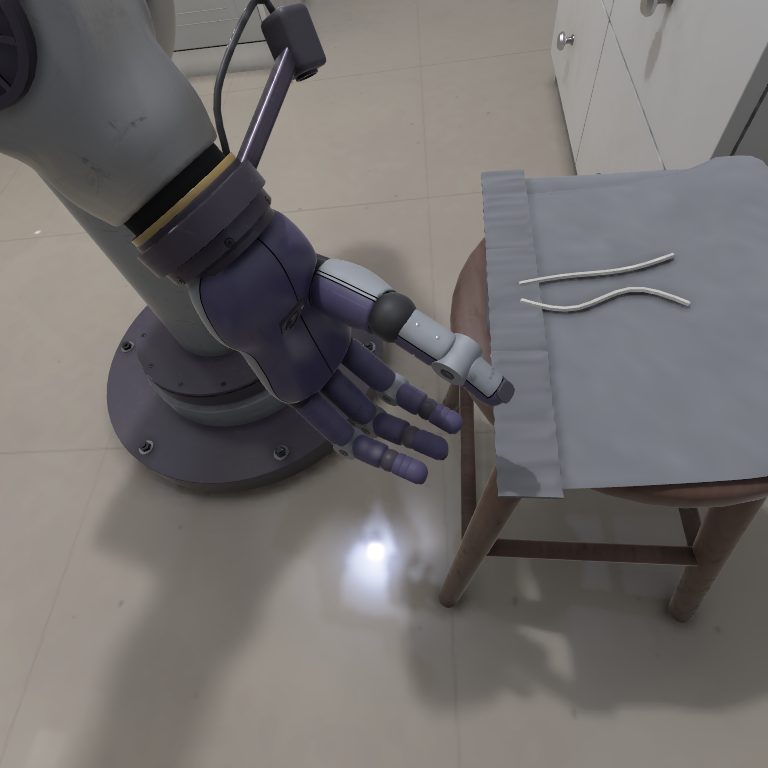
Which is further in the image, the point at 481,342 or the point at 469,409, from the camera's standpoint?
the point at 469,409

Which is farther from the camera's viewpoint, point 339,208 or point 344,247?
point 339,208

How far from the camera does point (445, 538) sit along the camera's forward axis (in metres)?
0.722

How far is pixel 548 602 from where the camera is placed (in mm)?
660

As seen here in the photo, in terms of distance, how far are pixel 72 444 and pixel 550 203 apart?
924 mm

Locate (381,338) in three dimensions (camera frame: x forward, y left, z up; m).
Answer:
(0.236, 0.001, 0.023)

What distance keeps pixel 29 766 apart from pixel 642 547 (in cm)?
83.8

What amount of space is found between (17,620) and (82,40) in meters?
0.898

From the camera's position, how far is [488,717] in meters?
0.602

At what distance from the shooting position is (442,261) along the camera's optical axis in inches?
40.20

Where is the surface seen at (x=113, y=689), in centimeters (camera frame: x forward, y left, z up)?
(67.3, 38.4, -43.4)

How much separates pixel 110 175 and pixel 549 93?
4.730ft

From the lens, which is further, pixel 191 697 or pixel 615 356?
pixel 191 697

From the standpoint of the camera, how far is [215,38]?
1.505 m

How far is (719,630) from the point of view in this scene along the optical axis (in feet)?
2.026

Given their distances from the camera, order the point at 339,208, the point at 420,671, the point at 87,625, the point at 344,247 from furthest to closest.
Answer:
the point at 339,208, the point at 344,247, the point at 87,625, the point at 420,671

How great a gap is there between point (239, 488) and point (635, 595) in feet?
2.020

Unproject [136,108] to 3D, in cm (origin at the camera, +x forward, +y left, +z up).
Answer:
(16.5, 8.6, 9.6)

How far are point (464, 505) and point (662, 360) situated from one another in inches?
12.73

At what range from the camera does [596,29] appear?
0.863 m

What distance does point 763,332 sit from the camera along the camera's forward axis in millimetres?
314

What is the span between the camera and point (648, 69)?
0.635 m

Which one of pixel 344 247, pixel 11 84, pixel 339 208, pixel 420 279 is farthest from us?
pixel 339 208
